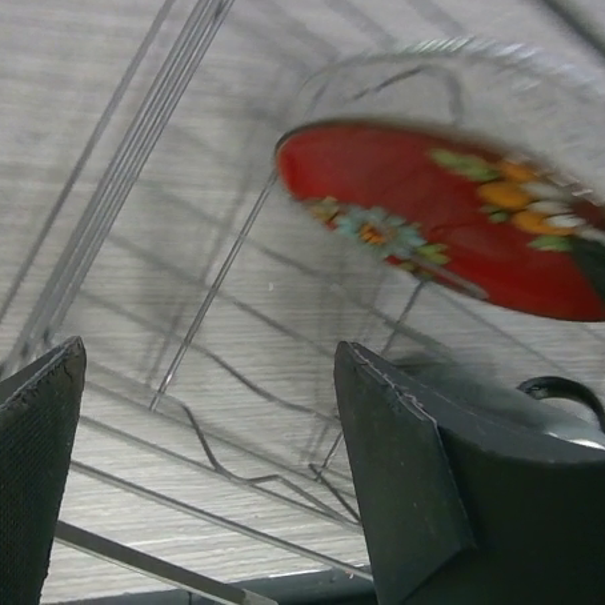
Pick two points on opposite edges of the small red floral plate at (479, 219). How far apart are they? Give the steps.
Real span ~ 12.0 cm
Opposite edges: (277, 146), (568, 250)
Apparent span = sqrt((568 - 277)**2 + (250 - 146)**2) = 309 px
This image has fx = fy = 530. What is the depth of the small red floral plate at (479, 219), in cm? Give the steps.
Distance = focal length * real span / apparent span = 530 * 12.0 / 309 = 20.6 cm
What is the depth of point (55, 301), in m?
0.27
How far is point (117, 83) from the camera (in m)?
0.27
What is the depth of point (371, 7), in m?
0.31
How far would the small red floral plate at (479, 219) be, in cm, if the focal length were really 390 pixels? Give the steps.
Distance = focal length * real span / apparent span = 390 * 12.0 / 309 = 15.1 cm
